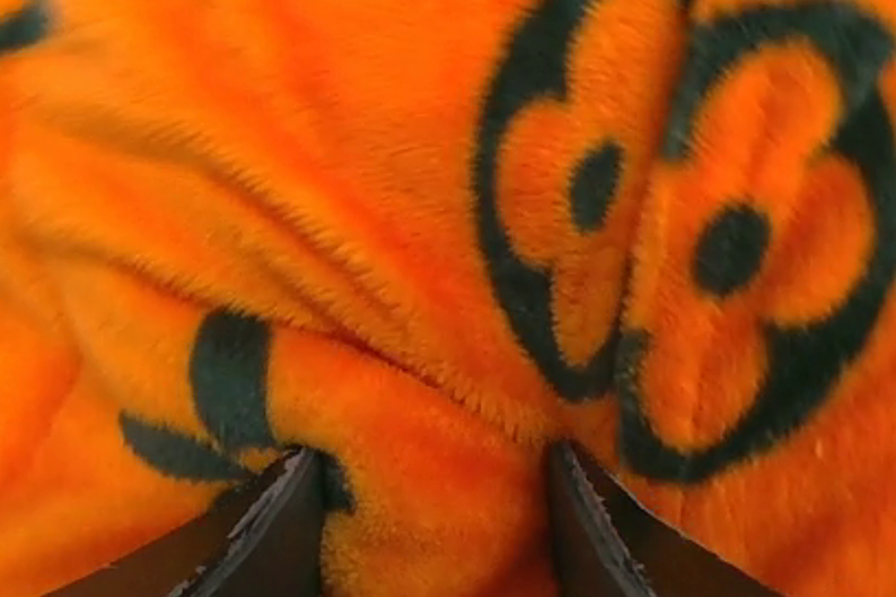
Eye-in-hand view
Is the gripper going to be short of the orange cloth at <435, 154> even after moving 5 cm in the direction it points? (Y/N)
N
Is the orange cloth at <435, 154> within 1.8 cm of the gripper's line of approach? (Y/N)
N
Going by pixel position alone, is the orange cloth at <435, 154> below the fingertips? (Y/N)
N
